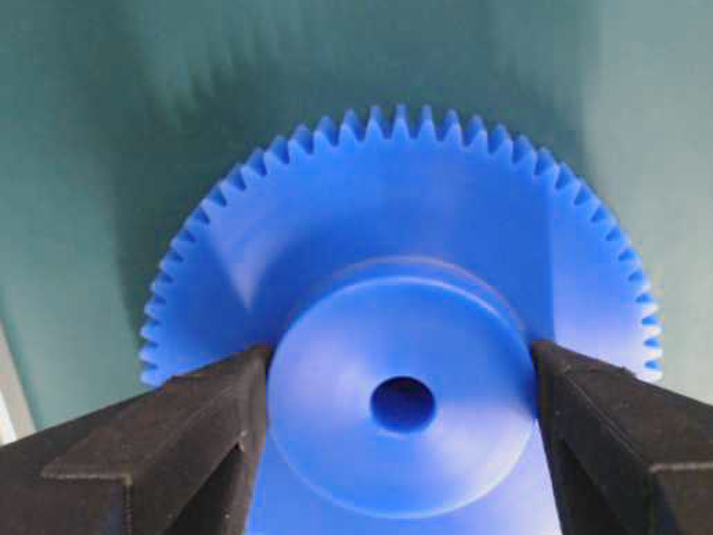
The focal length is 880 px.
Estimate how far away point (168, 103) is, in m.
0.166
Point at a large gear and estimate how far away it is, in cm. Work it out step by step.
Location: (402, 252)
Edges: (268, 433), (611, 213)
Apparent size = √((611 − 268)² + (433 − 213)²) = 407 px
Physical size ≈ 7.4 cm
Distance from the camera = focal length × physical size ÷ apparent size = 880 × 7.4 ÷ 407 = 16.0 cm
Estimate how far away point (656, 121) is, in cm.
16.9
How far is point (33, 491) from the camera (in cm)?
9.6
